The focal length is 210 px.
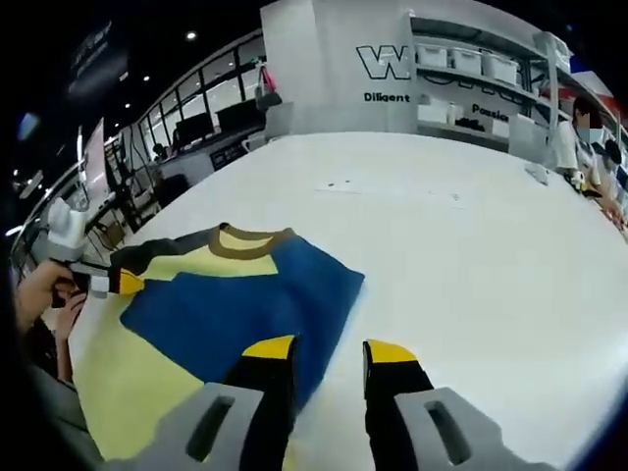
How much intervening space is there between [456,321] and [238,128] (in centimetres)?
305.4

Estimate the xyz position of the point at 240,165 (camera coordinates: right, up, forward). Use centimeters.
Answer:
(-28.6, 27.2, 62.1)

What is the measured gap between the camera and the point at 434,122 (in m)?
1.382

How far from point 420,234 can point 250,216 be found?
0.263 metres

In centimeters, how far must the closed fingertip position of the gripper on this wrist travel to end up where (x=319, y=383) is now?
4.8

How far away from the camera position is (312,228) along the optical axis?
27.9cm

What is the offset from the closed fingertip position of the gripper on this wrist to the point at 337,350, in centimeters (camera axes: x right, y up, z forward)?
(-0.2, -2.7, 2.1)

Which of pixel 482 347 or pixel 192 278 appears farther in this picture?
pixel 192 278

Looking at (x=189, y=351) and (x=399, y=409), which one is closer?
(x=399, y=409)

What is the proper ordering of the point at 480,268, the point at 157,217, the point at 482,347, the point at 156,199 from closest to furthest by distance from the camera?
the point at 482,347, the point at 480,268, the point at 157,217, the point at 156,199

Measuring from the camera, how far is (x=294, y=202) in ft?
1.131

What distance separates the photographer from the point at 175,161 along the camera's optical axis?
1784 mm

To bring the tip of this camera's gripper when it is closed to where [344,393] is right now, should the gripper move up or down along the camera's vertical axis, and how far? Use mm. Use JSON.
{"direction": "down", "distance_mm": 50}

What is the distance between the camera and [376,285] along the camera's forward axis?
7.61 inches

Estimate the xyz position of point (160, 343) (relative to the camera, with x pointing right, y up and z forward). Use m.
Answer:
(-0.179, -0.106, 0.151)

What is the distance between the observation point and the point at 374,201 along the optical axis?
0.314 metres

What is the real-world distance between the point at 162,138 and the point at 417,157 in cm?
571.6

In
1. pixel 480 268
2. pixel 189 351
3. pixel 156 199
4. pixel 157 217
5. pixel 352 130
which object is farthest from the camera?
pixel 156 199

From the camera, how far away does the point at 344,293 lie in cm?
17.7

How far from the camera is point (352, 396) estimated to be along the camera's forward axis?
0.385 ft

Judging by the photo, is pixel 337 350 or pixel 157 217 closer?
pixel 337 350

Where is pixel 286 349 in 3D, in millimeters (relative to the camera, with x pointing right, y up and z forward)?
(-18, -48, 87)

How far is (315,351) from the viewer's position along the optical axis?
14.6 cm

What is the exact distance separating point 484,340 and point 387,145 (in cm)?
62.1

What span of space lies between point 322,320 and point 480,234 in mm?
237

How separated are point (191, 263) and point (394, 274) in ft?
0.839

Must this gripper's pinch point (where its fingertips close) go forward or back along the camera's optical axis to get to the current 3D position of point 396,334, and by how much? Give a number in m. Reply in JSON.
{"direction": "forward", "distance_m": 0.024}
